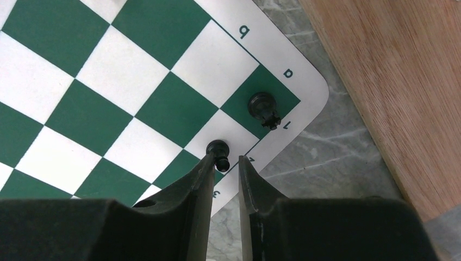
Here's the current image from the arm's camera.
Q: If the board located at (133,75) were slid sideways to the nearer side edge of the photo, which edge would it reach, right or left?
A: left
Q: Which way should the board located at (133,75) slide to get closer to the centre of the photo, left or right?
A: right
